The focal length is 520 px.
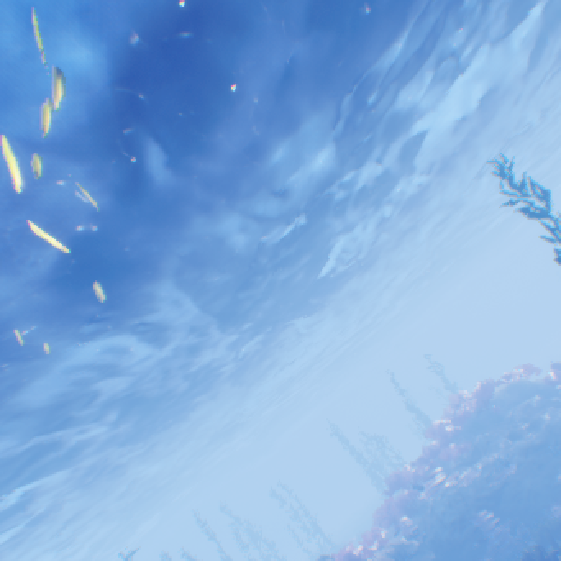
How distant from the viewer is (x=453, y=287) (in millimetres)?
67169

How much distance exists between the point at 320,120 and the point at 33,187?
720cm

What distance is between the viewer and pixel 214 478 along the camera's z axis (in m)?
61.1

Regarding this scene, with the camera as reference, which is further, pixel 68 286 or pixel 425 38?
pixel 425 38

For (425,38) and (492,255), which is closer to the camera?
(425,38)

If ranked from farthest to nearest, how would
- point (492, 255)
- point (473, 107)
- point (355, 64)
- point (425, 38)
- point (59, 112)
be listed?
point (492, 255) > point (473, 107) > point (425, 38) > point (355, 64) > point (59, 112)

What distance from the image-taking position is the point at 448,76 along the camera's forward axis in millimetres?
16582

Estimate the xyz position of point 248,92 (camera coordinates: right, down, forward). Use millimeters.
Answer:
(-612, -3598, 10984)

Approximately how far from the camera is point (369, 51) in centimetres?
1274

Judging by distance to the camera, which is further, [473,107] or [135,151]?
[473,107]

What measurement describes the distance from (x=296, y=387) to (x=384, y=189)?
1147 inches

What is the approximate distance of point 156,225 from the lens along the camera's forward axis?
12.4 metres

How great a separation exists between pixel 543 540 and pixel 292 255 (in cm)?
1262

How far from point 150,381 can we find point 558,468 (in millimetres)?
15220

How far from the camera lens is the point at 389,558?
1670 centimetres

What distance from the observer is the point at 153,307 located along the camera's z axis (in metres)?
15.4

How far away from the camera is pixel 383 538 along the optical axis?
1969cm

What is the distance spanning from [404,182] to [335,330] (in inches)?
675

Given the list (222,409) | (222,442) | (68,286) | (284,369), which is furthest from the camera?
(222,442)

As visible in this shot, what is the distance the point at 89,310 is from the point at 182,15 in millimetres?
7415

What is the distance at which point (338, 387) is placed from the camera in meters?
73.7

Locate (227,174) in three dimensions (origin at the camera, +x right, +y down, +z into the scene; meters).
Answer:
(-1.22, -2.35, 12.70)

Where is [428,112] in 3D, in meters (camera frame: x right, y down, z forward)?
(4.82, -5.27, 17.71)
